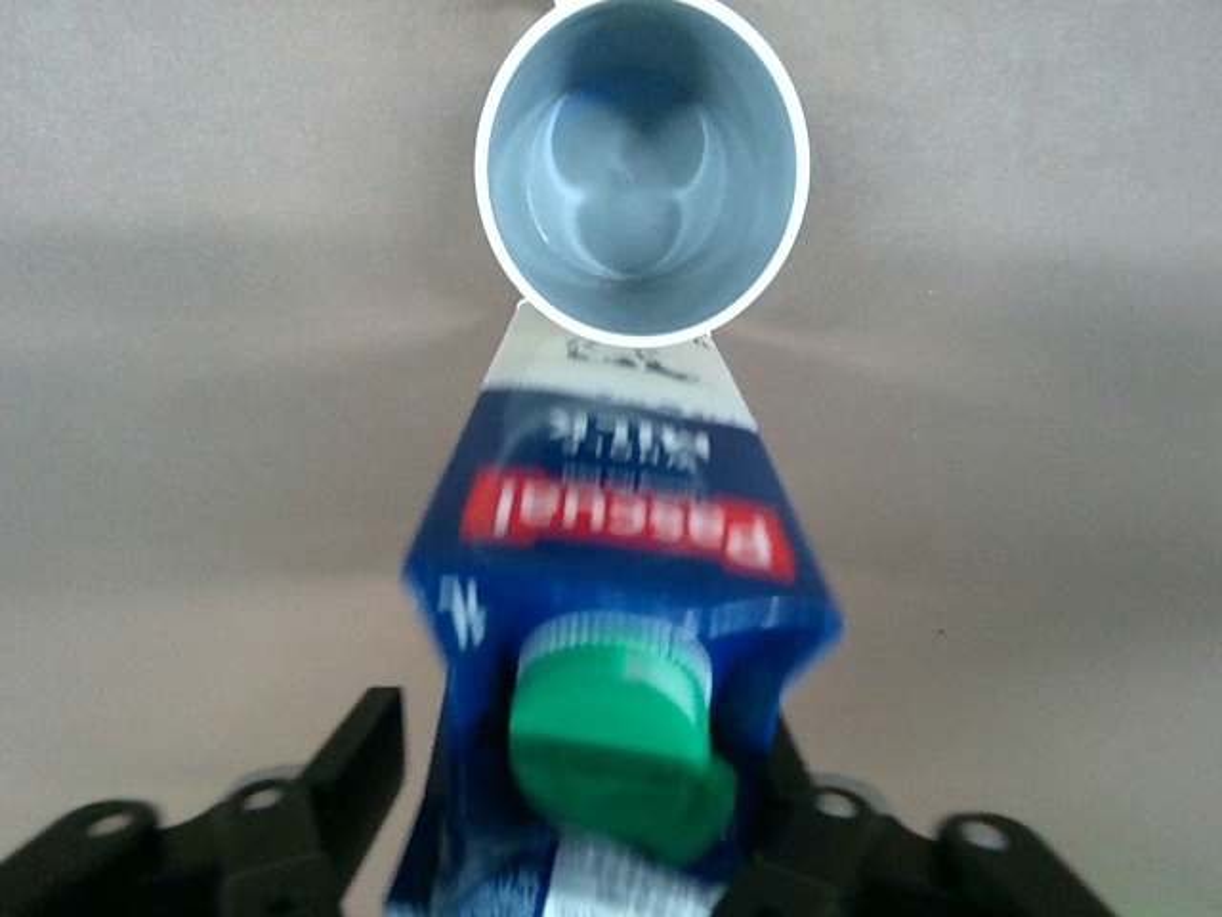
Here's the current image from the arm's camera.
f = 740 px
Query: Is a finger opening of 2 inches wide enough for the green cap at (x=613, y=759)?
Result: Yes.
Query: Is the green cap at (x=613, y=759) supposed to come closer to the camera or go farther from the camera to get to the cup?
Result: farther
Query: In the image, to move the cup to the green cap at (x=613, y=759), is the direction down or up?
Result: down
